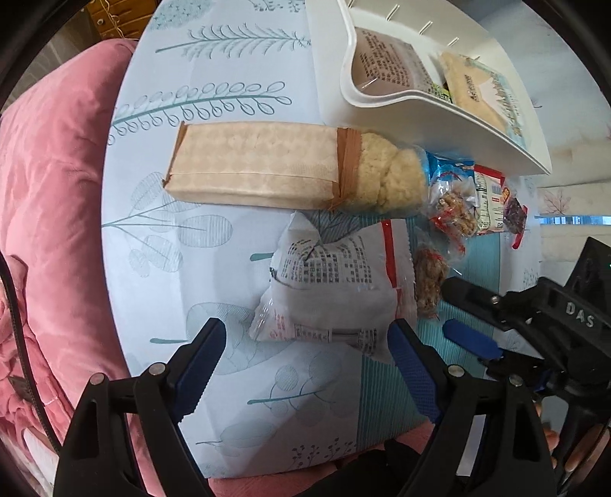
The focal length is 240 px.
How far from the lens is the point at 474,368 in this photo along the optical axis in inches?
9.58

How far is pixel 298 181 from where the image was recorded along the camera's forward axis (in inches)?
5.21

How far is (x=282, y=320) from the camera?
0.411 ft

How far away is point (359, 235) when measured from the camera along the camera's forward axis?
0.454ft

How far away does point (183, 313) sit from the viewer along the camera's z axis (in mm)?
152

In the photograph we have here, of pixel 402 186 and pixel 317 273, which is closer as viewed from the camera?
pixel 317 273

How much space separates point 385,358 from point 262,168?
0.438ft

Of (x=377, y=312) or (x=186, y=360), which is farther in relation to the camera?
(x=377, y=312)

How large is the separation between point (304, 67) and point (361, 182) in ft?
0.429

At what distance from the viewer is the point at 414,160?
0.165 metres

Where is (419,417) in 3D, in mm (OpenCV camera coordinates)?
(145, 199, 220)

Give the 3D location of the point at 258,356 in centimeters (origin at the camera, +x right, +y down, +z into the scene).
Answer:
(-3.5, 7.4, 16.7)

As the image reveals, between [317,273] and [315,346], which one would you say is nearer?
[317,273]

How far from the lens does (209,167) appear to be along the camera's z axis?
134 millimetres

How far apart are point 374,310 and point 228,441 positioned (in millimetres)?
185

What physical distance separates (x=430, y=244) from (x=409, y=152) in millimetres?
80

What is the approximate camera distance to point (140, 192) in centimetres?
13.9
